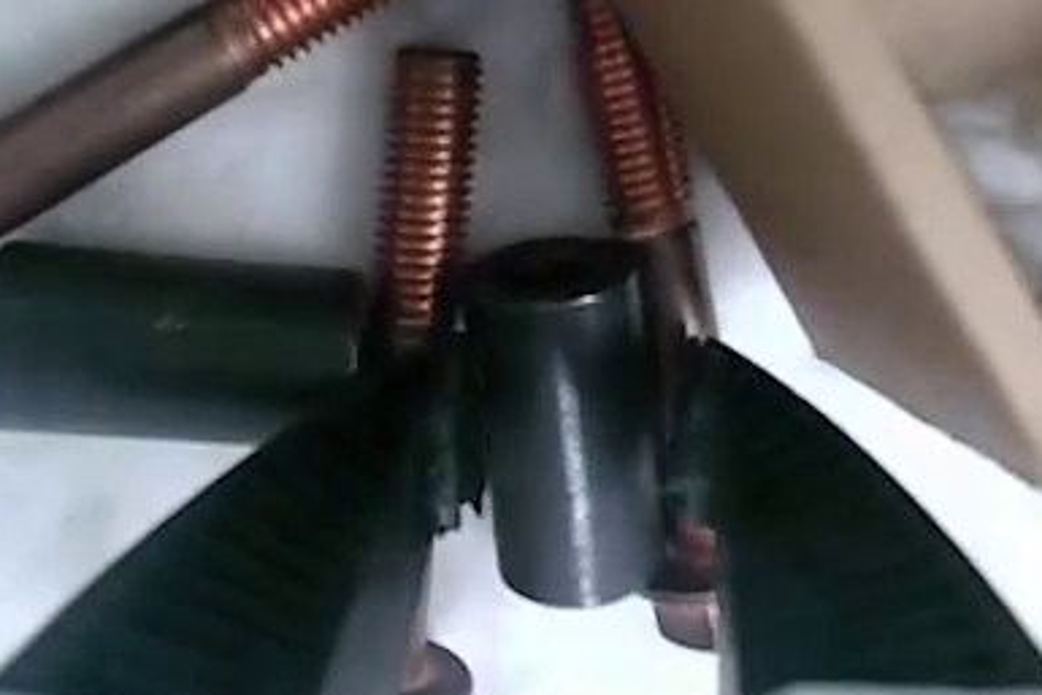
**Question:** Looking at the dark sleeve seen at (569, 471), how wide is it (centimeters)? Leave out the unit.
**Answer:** 1.7

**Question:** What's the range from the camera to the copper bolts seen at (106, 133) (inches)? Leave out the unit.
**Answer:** 4.2

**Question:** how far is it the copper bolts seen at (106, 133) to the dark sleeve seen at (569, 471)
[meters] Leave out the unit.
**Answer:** 0.052

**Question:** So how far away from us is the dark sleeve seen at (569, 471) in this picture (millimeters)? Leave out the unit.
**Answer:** 114

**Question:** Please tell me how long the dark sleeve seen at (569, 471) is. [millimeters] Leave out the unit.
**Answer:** 36

